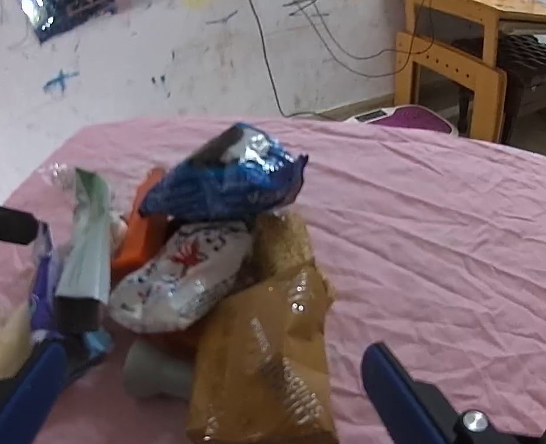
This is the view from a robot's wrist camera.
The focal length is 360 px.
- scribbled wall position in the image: (x=148, y=57)
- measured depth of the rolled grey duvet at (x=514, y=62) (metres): Not in frame.
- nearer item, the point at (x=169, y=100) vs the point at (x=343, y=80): point at (x=169, y=100)
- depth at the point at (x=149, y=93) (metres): 1.35
